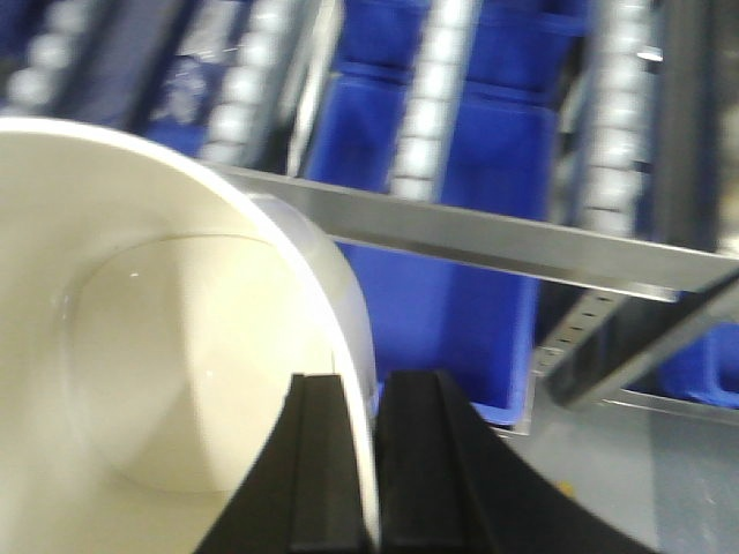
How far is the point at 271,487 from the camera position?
7.9cm

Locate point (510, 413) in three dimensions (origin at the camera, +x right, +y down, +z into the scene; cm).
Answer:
(20.0, 21.9, 80.7)

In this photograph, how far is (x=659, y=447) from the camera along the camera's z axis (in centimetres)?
109.2

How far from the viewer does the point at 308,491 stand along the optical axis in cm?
7.9

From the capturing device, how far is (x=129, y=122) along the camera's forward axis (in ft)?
1.411

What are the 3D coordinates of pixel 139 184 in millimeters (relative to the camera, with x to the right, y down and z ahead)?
(-55, -18, 138)

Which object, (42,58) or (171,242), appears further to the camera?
(42,58)

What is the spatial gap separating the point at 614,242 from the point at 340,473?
456 millimetres

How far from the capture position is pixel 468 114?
0.917 meters

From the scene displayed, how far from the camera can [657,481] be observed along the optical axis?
1065mm

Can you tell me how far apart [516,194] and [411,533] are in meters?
0.907

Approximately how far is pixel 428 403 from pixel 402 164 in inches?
14.99

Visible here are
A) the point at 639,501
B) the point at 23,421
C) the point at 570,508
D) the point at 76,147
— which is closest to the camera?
the point at 570,508

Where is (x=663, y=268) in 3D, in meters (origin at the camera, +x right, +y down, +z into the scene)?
(0.249, 0.009, 0.488)

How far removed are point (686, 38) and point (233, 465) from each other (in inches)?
19.76

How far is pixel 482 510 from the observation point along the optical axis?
71mm

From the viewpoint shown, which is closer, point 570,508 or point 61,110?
point 570,508

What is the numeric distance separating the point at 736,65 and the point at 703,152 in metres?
0.085

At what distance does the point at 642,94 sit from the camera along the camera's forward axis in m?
0.465

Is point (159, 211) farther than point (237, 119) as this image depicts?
No

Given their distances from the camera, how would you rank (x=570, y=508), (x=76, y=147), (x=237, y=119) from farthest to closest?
1. (x=237, y=119)
2. (x=76, y=147)
3. (x=570, y=508)

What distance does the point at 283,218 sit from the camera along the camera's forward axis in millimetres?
117
